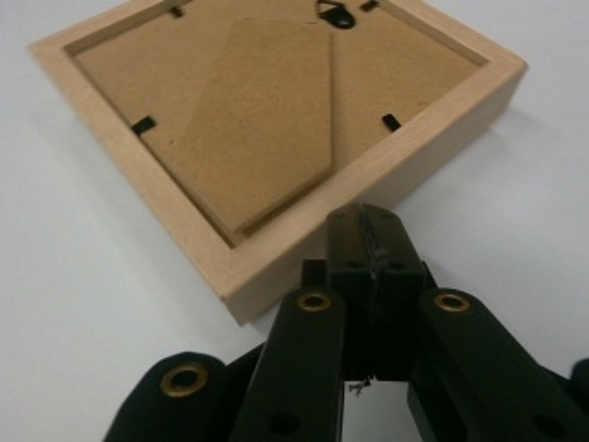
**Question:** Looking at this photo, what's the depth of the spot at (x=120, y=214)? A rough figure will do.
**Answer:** Approximately 0.14 m.

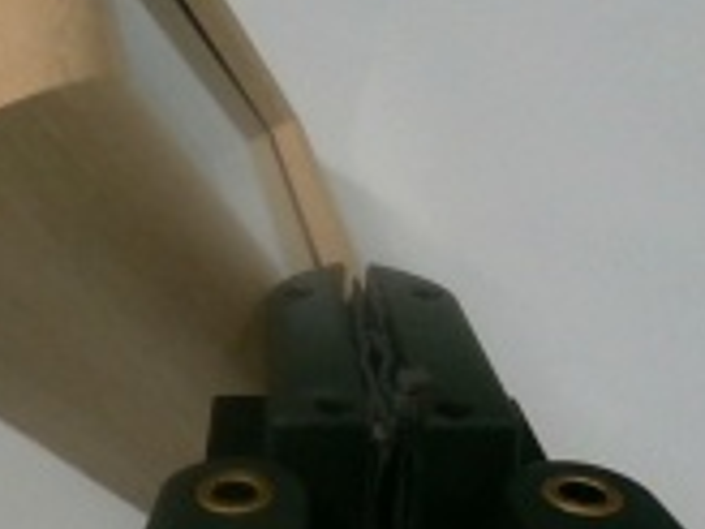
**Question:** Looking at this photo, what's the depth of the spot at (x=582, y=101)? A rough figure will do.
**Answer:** Approximately 0.25 m.

